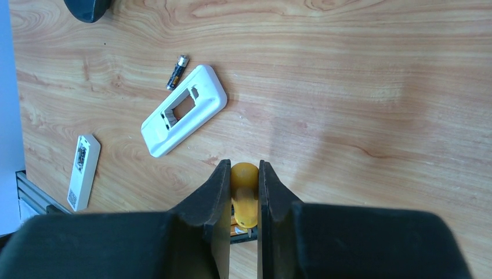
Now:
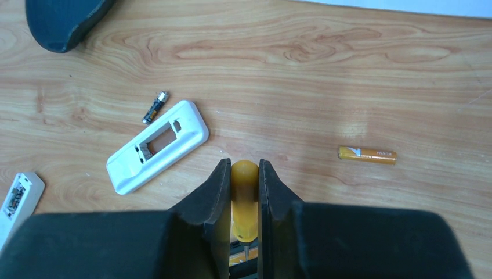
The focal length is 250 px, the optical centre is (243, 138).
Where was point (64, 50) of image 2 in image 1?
[92, 19]
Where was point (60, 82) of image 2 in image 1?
[97, 50]
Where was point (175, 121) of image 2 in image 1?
[193, 87]
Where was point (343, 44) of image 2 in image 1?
out of view
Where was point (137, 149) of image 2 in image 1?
[162, 116]
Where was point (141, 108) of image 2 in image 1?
[165, 73]
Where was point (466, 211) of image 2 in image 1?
out of view
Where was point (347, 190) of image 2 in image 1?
[372, 163]
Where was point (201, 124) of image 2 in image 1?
[217, 89]
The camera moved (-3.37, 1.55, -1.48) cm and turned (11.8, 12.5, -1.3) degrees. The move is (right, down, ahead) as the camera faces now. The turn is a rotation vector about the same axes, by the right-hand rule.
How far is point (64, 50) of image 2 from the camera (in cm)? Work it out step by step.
In image 1: (92, 19)
Lens distortion: small
With the camera's turn undone = (92, 19) rotated by (-11.8, -12.5, 1.3) degrees = (25, 59)
Disparity in x = 25 - 64 = -39 px
Pixels from centre = 25 - 243 = -218 px
Depth = (focal length · move right - pixels from centre · move ahead) / disparity = (250 · (-3.37) - (-218) · (-1.48)) / (-39) = (-842.5 - 322.64) / (-39) = -1165.14 / (-39) = 29.9 cm
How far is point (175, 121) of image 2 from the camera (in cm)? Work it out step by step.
In image 1: (193, 87)
Lens distortion: small
With the camera's turn undone = (193, 87) rotated by (-11.8, -12.5, 1.3) degrees = (135, 136)
Disparity in x = 135 - 175 = -40 px
Pixels from centre = 135 - 243 = -108 px
Depth = (focal length · move right - pixels from centre · move ahead) / disparity = (250 · (-3.37) - (-108) · (-1.48)) / (-40) = (-842.5 - 159.84) / (-40) = -1002.34 / (-40) = 25.1 cm
